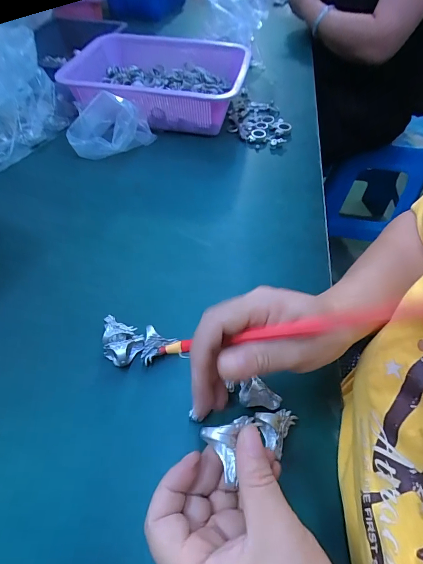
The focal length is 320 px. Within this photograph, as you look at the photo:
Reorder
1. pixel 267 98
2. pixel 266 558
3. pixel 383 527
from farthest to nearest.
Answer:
pixel 267 98
pixel 383 527
pixel 266 558

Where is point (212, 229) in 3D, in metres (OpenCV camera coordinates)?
(0.002, -0.071, 0.436)

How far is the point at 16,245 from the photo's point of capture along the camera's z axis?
0.414 meters

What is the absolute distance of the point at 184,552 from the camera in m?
0.159

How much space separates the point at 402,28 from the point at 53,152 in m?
0.674

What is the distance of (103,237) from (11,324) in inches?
5.76

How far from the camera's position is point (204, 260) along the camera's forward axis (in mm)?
406

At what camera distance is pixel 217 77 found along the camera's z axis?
585mm

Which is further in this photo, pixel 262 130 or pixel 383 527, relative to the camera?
pixel 262 130

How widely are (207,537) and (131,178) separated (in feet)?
1.524

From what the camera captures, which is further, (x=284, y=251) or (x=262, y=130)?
(x=262, y=130)

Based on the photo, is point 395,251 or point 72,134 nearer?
point 395,251

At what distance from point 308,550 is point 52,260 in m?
0.373

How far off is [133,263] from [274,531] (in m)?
0.304

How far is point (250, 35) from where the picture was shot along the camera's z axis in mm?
568

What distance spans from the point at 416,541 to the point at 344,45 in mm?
736

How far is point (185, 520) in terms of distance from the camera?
0.568ft

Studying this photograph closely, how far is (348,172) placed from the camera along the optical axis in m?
0.967

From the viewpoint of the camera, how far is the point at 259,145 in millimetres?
528

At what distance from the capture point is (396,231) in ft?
1.002

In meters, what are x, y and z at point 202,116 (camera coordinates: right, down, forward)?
(-0.014, -0.264, 0.516)

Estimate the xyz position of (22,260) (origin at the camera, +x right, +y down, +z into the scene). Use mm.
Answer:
(-232, -27, 398)

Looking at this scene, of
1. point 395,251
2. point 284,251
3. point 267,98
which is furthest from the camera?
point 267,98
